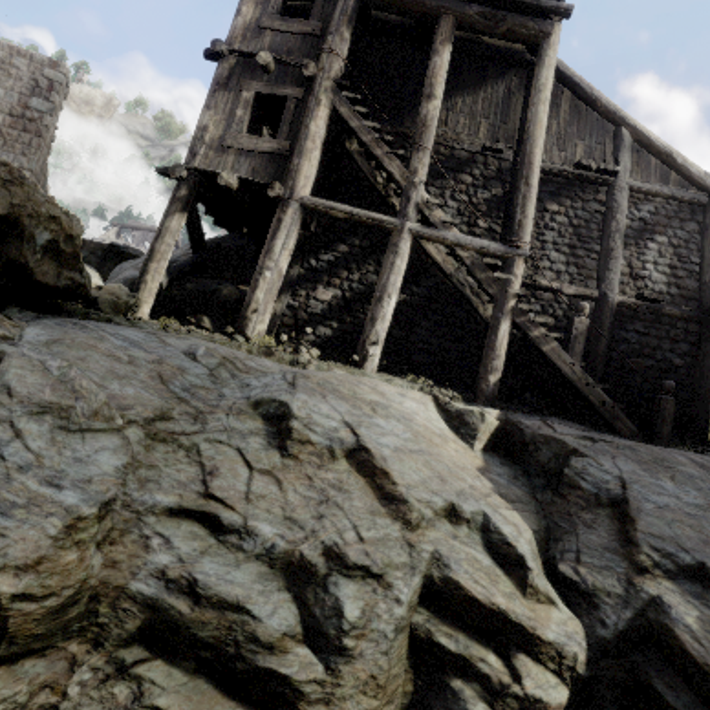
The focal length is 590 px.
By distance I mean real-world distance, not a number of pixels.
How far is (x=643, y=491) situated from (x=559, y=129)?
923cm

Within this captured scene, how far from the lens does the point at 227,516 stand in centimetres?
643

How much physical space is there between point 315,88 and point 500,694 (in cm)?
1066

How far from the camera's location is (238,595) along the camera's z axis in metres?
5.98

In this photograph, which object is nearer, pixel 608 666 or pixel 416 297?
pixel 608 666

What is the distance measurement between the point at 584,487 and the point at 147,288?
341 inches

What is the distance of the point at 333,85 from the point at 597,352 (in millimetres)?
8346

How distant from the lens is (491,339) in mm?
11320

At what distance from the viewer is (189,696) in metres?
5.80

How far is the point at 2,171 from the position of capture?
7.57m

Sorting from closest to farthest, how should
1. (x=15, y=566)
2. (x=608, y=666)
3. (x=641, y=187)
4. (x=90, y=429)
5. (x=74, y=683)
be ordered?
(x=15, y=566) → (x=74, y=683) → (x=90, y=429) → (x=608, y=666) → (x=641, y=187)

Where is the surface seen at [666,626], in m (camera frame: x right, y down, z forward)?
(3.52, 3.00, 6.88)

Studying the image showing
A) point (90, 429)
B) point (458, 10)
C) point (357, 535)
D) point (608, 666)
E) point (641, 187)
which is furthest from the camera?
point (641, 187)

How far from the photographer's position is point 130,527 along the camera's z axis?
239 inches

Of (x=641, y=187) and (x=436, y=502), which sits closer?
(x=436, y=502)

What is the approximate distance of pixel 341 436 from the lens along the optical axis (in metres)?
7.61

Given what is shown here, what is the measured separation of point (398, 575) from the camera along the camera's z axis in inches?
262

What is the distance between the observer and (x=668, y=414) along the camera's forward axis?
11165mm

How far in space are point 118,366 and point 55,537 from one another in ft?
7.37

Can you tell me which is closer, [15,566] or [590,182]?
[15,566]

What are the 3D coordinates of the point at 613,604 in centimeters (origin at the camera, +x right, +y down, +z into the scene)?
(311, 292, 730)

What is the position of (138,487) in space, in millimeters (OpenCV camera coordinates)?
(-2182, 1293, 6311)

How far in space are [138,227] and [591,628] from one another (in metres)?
44.6
